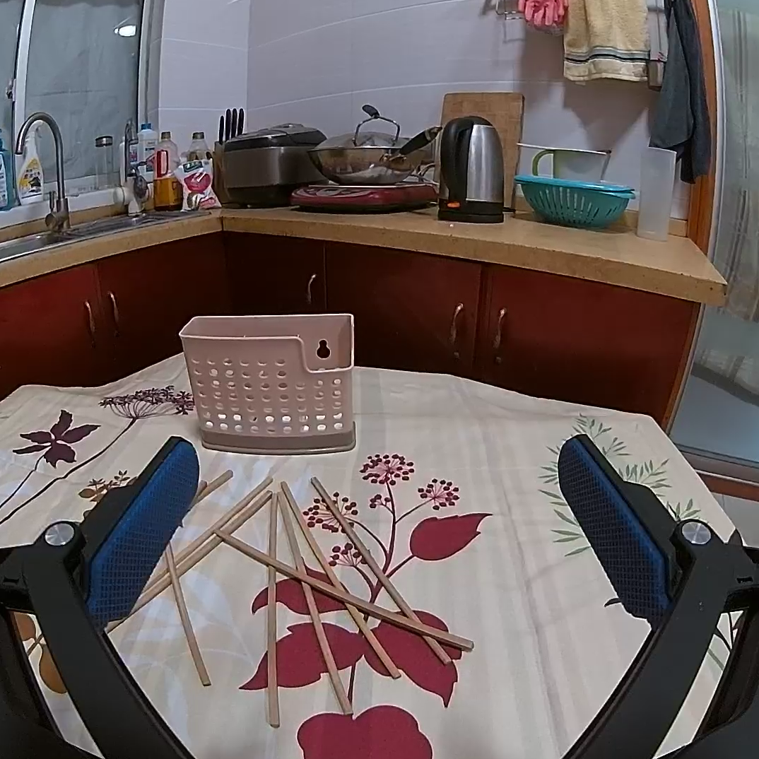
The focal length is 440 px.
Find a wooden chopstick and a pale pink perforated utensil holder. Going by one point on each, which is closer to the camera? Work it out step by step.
Wooden chopstick: at (357, 617), depth ~ 27.6 cm
Pale pink perforated utensil holder: at (271, 381), depth ~ 44.5 cm
Depths: 27.6 < 44.5
Closer to the camera: wooden chopstick
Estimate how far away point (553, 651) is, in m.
0.234
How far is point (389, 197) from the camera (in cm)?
102.6
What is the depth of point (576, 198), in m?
0.862
